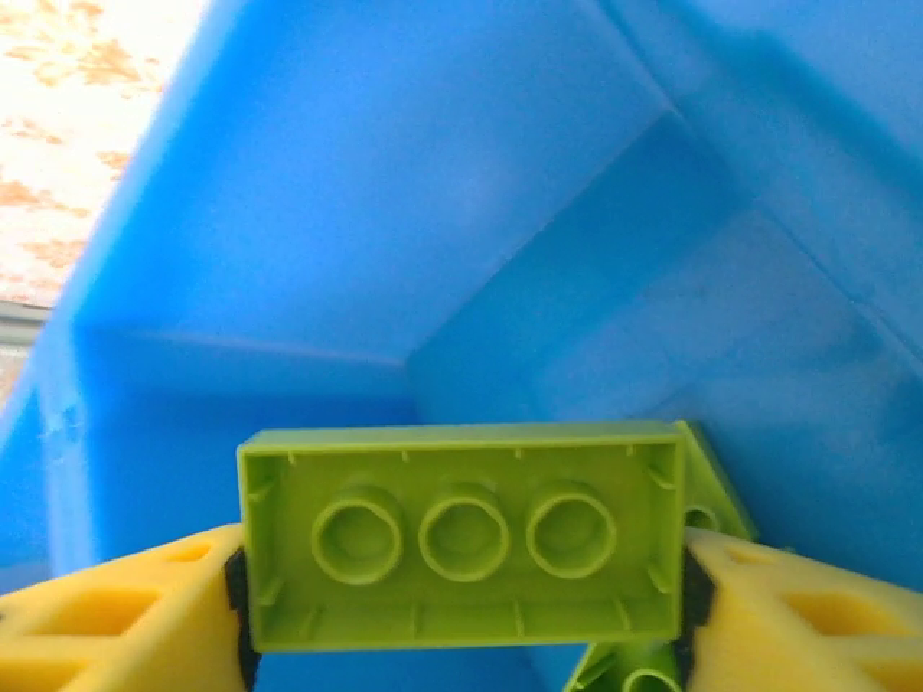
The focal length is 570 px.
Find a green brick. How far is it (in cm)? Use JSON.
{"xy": [469, 534], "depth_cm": 8.4}
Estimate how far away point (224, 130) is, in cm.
11.2
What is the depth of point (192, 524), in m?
0.124
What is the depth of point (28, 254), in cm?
39.2
